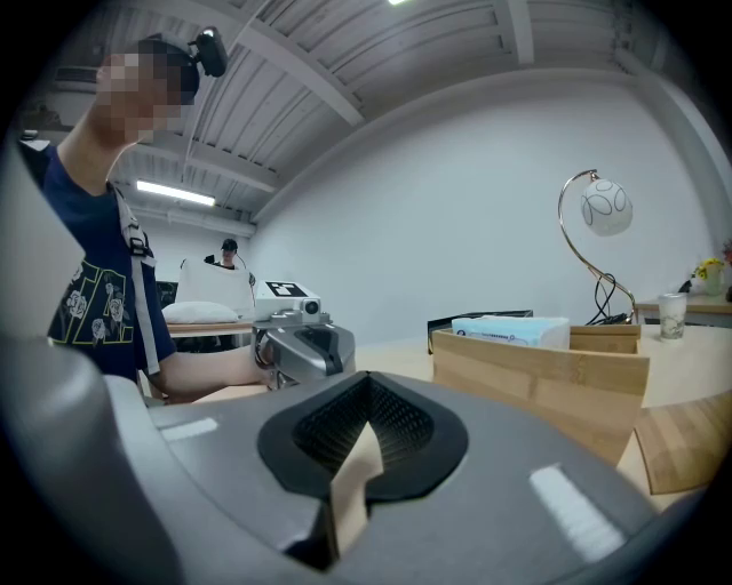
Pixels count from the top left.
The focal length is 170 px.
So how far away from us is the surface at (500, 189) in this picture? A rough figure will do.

It's roughly 32 in from the lens.

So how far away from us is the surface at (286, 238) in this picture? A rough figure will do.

It's roughly 84 in from the lens.

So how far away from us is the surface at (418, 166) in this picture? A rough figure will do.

It's roughly 44 in from the lens.

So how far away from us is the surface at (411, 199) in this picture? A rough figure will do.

It's roughly 45 in from the lens.

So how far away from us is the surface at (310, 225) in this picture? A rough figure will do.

It's roughly 71 in from the lens.

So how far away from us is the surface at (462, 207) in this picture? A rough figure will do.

It's roughly 37 in from the lens.

